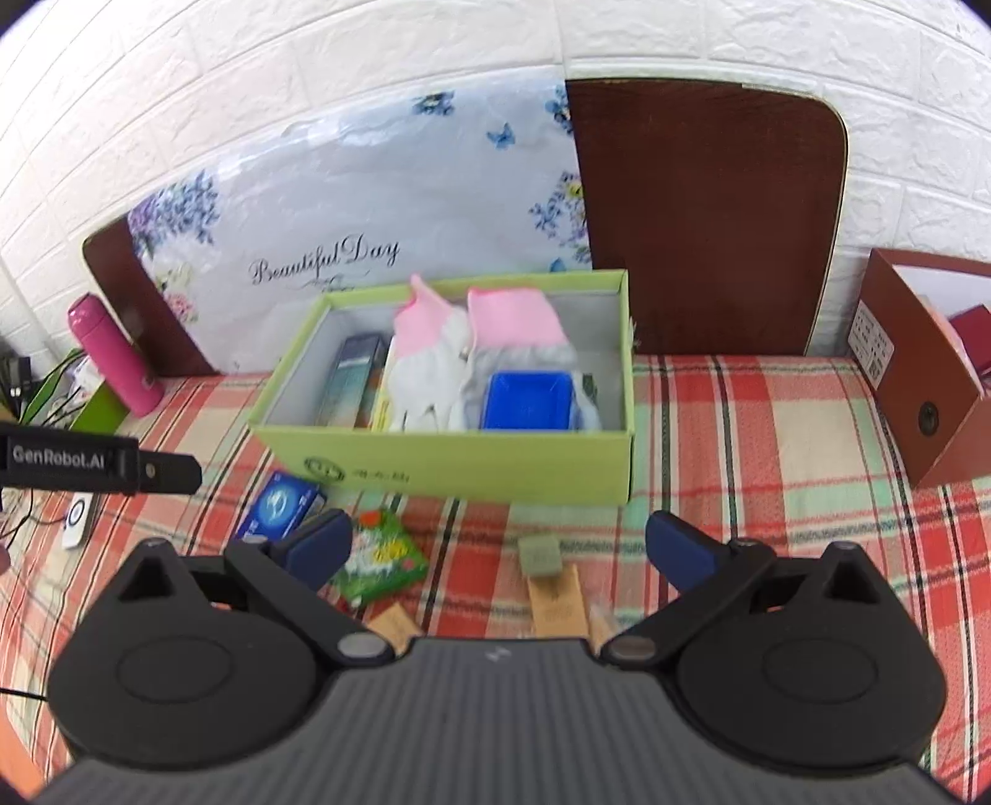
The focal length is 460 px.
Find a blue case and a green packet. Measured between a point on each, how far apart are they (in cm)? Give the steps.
Blue case: at (527, 399), depth ≈ 29.1 cm
Green packet: at (381, 554), depth ≈ 29.5 cm
Offset in the image plane ≈ 14.4 cm
Depth offset = 29.5 - 29.1 = 0.4 cm
Straight-line distance = √(offset in the image plane² + depth offset²) = √(14.4² + 0.4²) = 14.4 cm
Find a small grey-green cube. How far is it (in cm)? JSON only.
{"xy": [541, 554], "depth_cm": 24.6}
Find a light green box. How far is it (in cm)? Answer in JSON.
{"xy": [446, 465], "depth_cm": 30.1}
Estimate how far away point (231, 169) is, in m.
0.32
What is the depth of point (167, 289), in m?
0.43
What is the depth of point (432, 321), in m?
0.37
